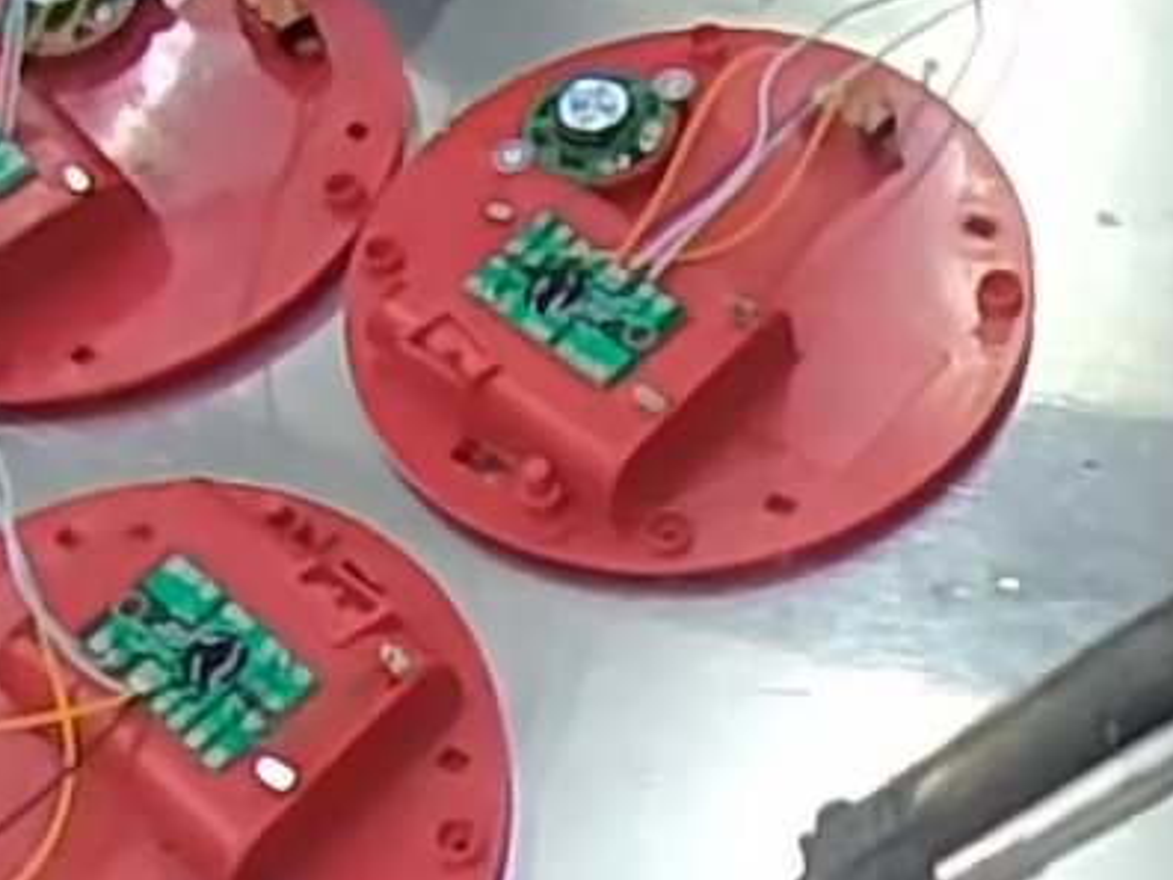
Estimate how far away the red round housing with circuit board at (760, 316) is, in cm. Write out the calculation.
Endpoints: (344, 303), (1034, 303)
Real size ~ 12.3 cm
Apparent size = 1034 - 344 = 690 px
Focal length ~ 2050 px
Distance = focal length * real size / apparent size = 2050 * 12.3 / 690 = 36.5 cm
